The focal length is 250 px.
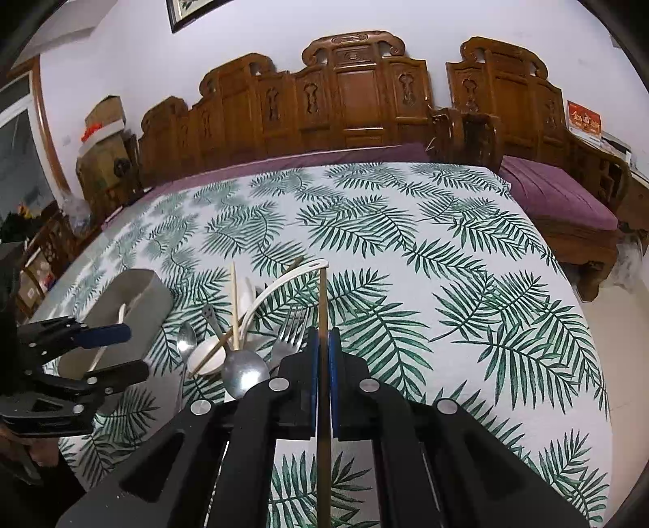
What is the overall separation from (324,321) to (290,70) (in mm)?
1435

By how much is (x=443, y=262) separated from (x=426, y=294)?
0.204ft

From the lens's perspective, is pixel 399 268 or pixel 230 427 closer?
pixel 230 427

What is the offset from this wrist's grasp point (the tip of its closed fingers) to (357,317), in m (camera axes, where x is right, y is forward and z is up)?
(0.034, 0.119, -0.007)

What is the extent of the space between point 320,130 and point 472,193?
0.981 metres

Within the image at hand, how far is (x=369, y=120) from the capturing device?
1043 millimetres

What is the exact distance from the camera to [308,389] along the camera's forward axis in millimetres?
80

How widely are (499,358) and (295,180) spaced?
548 millimetres

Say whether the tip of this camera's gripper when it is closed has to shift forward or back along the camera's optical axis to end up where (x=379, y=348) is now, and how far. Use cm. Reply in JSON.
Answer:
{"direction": "forward", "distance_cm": 8.8}

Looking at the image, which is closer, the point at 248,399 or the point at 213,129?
the point at 248,399

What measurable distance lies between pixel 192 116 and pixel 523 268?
182.6cm

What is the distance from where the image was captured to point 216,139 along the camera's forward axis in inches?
51.08

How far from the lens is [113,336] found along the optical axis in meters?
0.159

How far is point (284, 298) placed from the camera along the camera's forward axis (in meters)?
0.285

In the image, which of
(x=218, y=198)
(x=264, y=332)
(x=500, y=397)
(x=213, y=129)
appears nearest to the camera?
(x=500, y=397)

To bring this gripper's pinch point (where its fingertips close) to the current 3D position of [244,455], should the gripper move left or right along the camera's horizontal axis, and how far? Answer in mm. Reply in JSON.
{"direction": "left", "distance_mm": 21}

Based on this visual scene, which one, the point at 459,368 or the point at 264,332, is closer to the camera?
the point at 459,368

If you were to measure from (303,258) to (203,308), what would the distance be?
148 millimetres

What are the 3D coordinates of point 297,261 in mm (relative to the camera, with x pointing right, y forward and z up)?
(-34, 330, 16)

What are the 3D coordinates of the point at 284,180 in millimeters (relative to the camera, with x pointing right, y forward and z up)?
(-92, 574, 226)

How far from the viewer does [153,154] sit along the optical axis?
1.457 m

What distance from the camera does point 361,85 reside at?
96.0 cm

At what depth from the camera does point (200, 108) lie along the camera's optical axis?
1.205 metres

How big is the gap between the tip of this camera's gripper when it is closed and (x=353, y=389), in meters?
0.051

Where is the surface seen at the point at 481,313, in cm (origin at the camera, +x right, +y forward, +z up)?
(16.4, 21.9, -4.1)

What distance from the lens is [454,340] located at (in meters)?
0.204

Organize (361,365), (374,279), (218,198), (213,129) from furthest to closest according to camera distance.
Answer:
(213,129) → (218,198) → (374,279) → (361,365)
